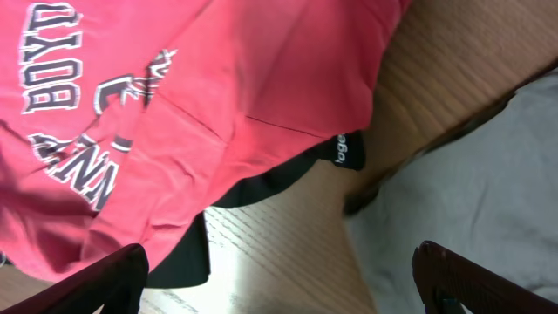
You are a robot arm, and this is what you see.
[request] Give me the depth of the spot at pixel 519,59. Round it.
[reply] 25 cm
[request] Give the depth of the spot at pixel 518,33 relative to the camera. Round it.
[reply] 25 cm
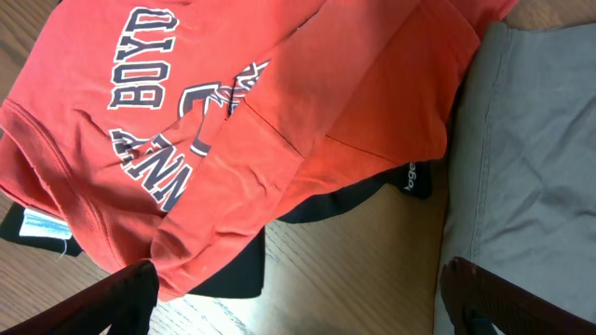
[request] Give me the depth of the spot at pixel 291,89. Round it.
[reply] 22 cm
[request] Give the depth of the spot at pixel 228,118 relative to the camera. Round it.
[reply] 23 cm
